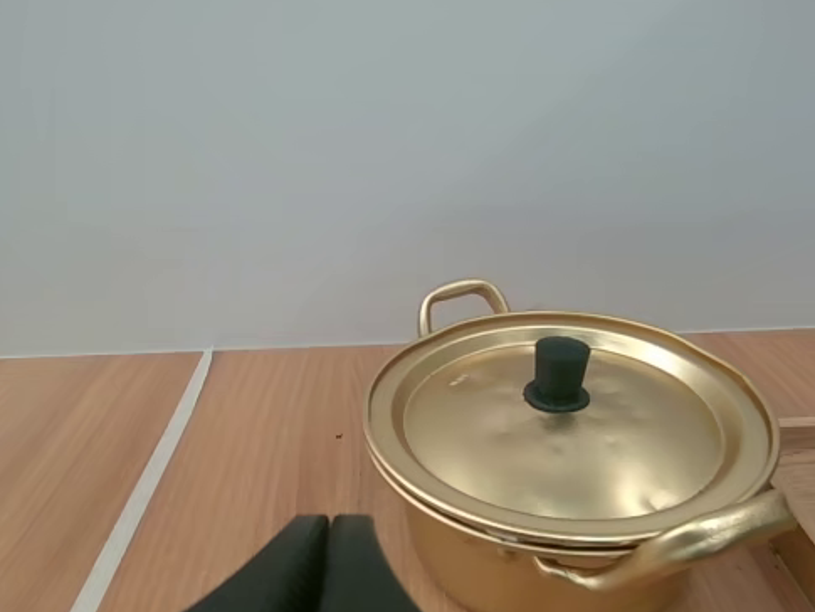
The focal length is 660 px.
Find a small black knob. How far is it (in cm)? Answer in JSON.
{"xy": [558, 374], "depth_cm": 26.7}
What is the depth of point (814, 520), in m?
0.284
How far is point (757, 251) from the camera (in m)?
0.460
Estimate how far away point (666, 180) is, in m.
0.435
